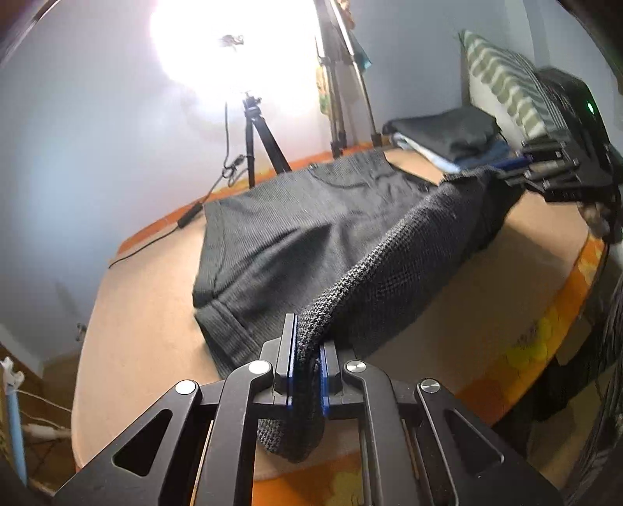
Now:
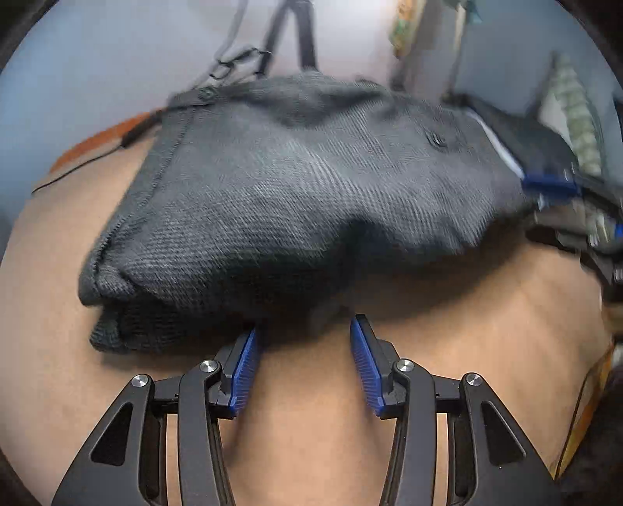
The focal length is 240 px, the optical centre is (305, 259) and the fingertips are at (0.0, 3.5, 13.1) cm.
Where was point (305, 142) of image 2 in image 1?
[296, 209]
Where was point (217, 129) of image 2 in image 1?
[243, 214]
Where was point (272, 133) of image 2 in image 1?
[275, 210]
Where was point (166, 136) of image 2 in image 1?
[213, 220]
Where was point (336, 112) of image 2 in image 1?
[306, 189]
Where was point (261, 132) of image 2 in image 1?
[268, 211]
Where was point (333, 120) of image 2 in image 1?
[306, 193]
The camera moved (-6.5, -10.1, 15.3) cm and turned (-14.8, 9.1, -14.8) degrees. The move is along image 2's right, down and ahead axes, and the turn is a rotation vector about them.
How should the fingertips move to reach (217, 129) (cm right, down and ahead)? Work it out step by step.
In image 1: (243, 214)
Lens distortion: too large to triangulate
Estimated depth ≈ 18.8 cm
Right of the camera ≈ -8.2 cm
Down from the camera ≈ -12.0 cm
From the fingertips = (right, down, depth) - fingertips = (-8.2, -12.0, 18.8) - (0.0, 3.5, 13.1) = (-8.2, -15.5, 5.7) cm
Between the fingers? no
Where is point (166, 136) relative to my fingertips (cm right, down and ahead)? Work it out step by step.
In image 1: (213, 220)
Lens distortion: too large to triangulate
Estimated depth ≈ 17.2 cm
Right of the camera ≈ -12.9 cm
Down from the camera ≈ -11.4 cm
From the fingertips = (right, down, depth) - fingertips = (-12.9, -11.4, 17.2) - (0.0, 3.5, 13.1) = (-12.9, -14.9, 4.1) cm
Between the fingers? no
